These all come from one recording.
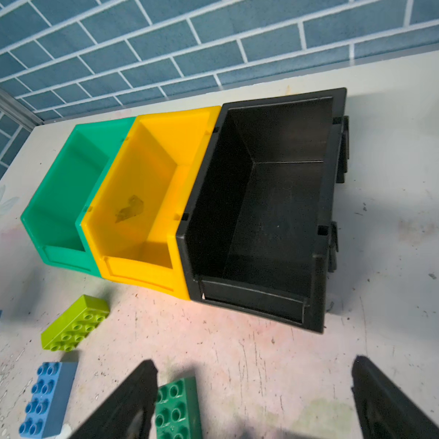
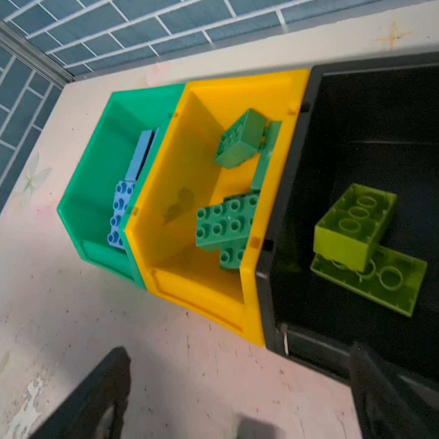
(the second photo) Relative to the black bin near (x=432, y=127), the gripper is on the left.
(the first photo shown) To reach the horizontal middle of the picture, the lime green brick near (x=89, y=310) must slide right.
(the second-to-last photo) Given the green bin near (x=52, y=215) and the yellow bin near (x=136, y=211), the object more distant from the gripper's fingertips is the green bin.
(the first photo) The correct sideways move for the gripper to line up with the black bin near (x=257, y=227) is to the right.
